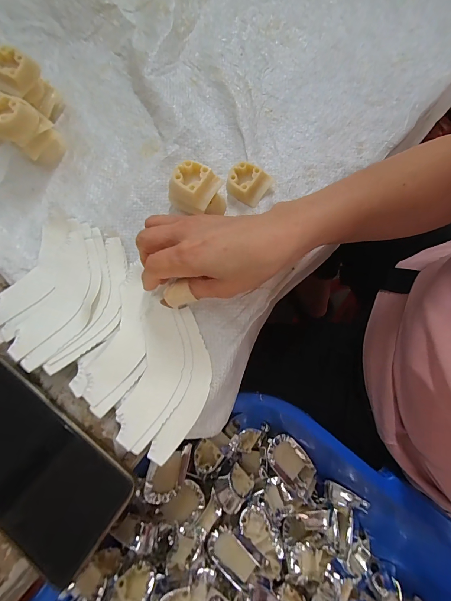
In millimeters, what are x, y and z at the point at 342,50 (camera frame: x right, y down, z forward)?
(151, -325, 328)

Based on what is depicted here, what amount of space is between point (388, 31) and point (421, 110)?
138 millimetres

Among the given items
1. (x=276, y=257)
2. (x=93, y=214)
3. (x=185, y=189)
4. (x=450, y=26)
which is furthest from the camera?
(x=450, y=26)

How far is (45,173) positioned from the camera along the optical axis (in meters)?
0.32

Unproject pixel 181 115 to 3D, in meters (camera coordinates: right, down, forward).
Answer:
(-0.047, -0.209, 0.307)

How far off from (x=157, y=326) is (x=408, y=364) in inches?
9.46

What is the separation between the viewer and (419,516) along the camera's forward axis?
1.056 feet

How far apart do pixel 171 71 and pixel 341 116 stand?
208 mm

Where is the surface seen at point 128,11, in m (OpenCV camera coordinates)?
(-0.126, -0.379, 0.348)

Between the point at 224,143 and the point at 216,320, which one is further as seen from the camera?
the point at 224,143

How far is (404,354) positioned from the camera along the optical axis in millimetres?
293

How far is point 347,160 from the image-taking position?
0.29 m

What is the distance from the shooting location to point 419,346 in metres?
0.27

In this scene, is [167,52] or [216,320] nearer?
[216,320]

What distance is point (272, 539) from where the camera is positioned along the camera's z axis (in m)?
0.33

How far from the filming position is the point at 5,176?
31.6 centimetres

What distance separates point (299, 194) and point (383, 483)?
0.32 meters

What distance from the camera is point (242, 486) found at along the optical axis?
34.7 cm

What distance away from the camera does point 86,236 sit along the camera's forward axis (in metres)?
0.29

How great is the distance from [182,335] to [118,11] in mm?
413

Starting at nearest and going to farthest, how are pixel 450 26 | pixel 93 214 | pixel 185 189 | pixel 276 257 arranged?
pixel 276 257 < pixel 185 189 < pixel 93 214 < pixel 450 26

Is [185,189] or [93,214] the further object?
[93,214]

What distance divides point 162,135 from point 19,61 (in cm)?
14.1
